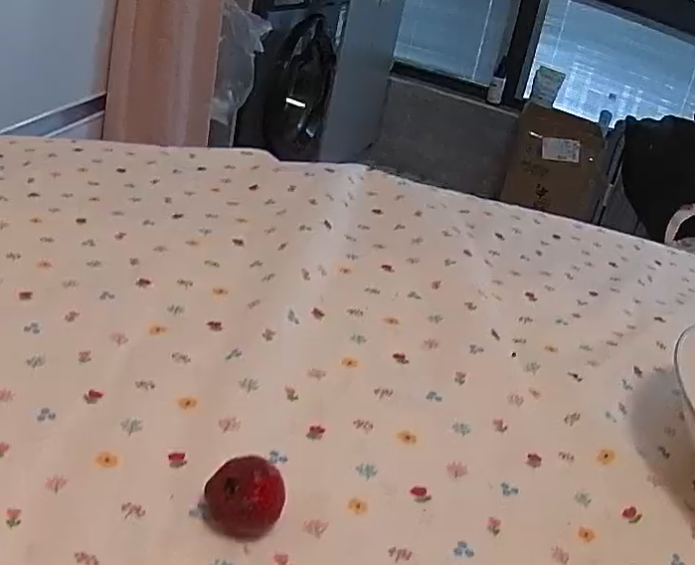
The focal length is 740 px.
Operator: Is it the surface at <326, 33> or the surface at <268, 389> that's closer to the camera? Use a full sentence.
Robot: Comparing the surface at <326, 33> with the surface at <268, 389>, the nearer to the camera is the surface at <268, 389>.
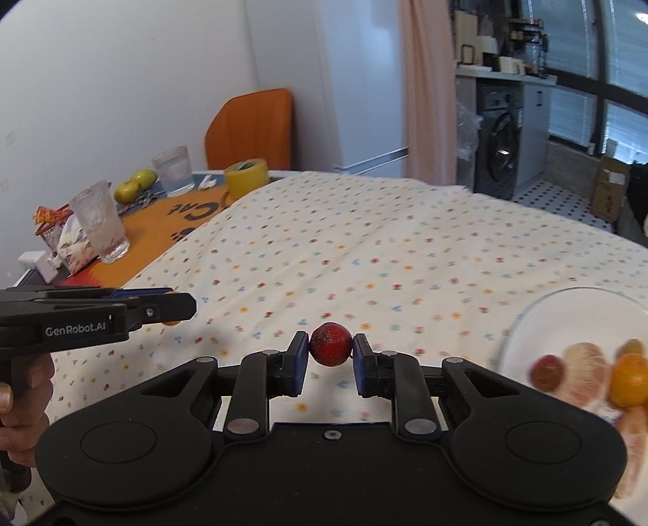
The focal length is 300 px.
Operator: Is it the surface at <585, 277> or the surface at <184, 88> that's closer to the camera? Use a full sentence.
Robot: Comparing the surface at <585, 277> with the surface at <184, 88>, the nearer to the camera is the surface at <585, 277>.
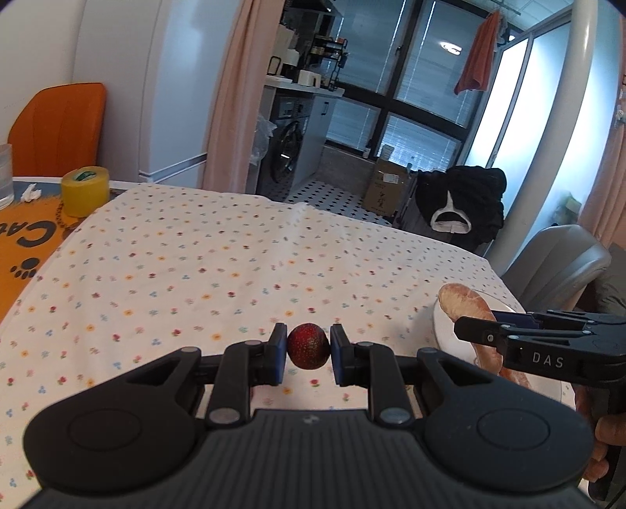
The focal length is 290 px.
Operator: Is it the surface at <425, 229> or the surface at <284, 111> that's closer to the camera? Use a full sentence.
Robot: Comparing the surface at <425, 229> with the surface at <284, 111>, the nearer to the camera is the surface at <425, 229>.
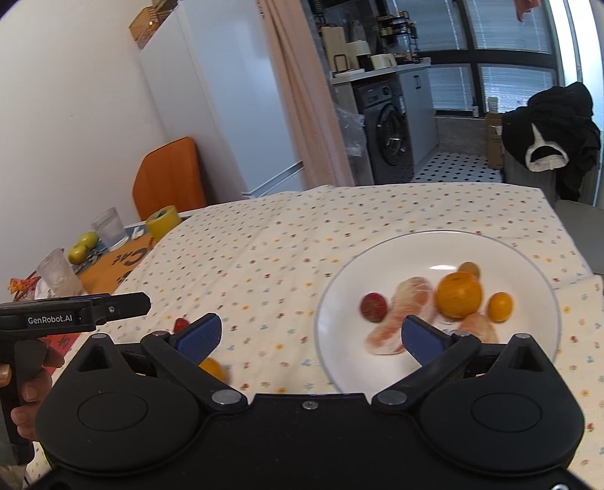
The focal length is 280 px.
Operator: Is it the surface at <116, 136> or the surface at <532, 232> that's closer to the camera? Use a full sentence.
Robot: Comparing the surface at <116, 136> with the surface at <532, 232>, the nearer to the camera is the surface at <532, 232>.
